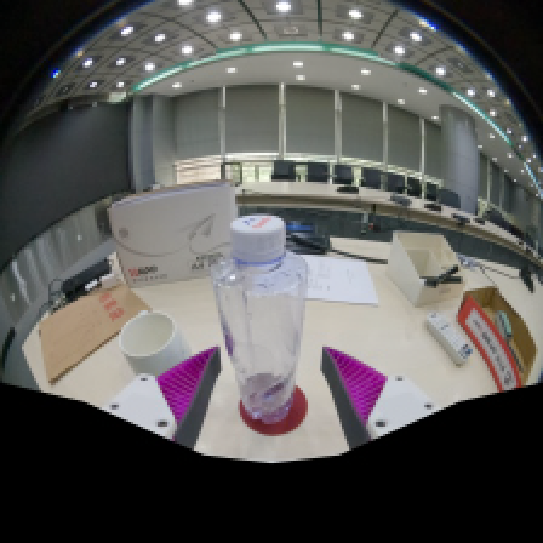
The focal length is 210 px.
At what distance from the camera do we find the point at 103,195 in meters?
2.757

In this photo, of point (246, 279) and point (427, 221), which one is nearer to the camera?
point (246, 279)

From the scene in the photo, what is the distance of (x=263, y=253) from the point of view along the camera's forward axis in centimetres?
11.6

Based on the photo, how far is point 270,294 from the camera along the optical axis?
4.45 inches

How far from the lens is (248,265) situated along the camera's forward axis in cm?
12.2

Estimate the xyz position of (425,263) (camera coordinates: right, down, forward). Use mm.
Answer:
(422, -20, 472)

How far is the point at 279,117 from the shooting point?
13.206ft

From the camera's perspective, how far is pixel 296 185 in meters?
2.161

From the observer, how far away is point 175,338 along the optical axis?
222 millimetres

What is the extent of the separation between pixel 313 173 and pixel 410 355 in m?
4.723

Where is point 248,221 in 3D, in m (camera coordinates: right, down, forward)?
(-0.014, -0.029, 0.124)

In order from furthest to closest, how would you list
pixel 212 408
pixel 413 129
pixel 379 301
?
pixel 413 129 → pixel 379 301 → pixel 212 408

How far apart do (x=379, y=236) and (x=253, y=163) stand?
357.1 cm

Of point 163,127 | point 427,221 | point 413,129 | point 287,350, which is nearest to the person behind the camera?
point 287,350

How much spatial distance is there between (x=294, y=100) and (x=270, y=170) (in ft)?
6.480

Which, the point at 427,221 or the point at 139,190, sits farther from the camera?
the point at 139,190

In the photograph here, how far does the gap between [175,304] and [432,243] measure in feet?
2.288

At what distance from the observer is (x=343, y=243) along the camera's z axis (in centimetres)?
69.7

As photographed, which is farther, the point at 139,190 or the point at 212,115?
the point at 212,115

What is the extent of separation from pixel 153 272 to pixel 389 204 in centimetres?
175.6

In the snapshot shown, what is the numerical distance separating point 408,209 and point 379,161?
4.094 metres

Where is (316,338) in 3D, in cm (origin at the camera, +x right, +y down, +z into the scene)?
(7.5, 11.7, 34.7)

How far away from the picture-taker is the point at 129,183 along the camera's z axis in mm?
3321
